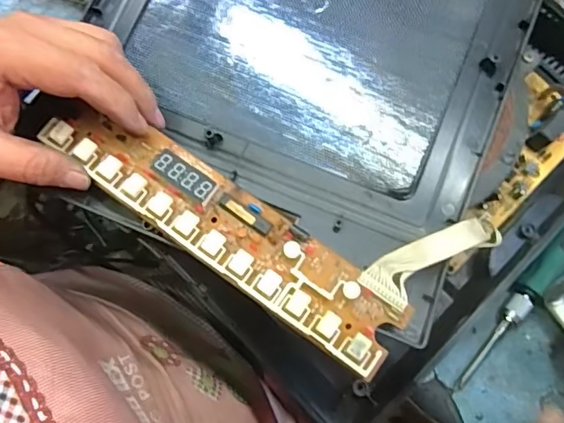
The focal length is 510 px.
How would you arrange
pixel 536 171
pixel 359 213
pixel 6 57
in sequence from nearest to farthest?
pixel 6 57, pixel 359 213, pixel 536 171

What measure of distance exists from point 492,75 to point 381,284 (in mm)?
170

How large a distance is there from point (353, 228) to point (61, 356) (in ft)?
0.61

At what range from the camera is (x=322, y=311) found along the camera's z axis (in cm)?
29.2

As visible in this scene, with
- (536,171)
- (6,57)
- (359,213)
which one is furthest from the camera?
(536,171)

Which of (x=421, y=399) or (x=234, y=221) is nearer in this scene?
(x=234, y=221)

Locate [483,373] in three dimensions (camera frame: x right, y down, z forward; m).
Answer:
(0.141, 0.113, 0.358)

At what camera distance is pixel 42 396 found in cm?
23.9

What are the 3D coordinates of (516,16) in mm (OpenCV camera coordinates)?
(165, -137, 361)

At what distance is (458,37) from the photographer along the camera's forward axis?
366mm

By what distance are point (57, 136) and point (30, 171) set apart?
3.5 centimetres

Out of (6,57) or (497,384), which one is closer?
(6,57)

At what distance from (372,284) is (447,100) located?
0.489ft

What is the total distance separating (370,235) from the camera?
33.5 centimetres

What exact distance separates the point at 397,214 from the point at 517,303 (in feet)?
0.37

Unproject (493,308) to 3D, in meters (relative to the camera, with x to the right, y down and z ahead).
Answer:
(0.153, 0.070, 0.371)

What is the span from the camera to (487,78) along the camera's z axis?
35.2cm

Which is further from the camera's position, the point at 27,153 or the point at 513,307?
the point at 513,307

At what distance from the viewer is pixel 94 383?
266 mm

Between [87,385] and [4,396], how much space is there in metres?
0.04

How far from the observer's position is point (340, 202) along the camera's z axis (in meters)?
0.34

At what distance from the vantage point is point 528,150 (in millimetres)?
394

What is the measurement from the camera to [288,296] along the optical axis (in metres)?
0.29
